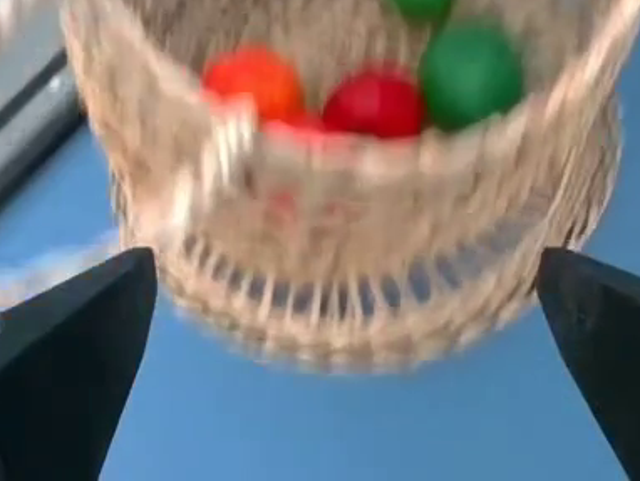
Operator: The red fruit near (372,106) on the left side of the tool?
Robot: nope
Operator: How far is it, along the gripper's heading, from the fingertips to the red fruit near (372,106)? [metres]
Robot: 0.24 m or so.
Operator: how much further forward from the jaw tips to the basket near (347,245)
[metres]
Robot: 0.12 m ahead.
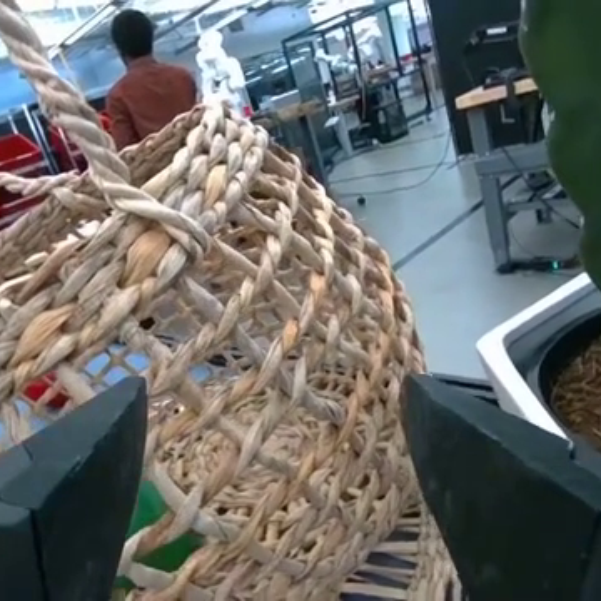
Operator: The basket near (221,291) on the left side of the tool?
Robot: yep
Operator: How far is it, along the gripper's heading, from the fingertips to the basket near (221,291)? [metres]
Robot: 0.07 m or so.
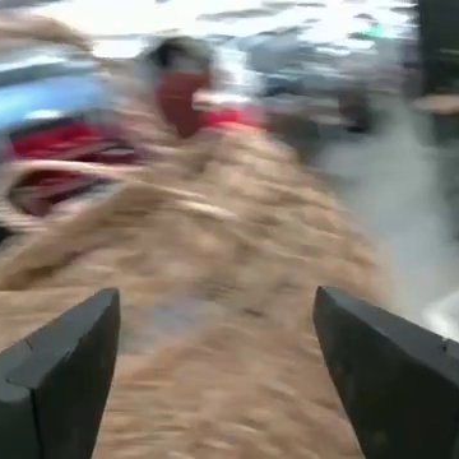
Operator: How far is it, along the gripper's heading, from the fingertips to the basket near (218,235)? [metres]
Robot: 0.08 m or so.
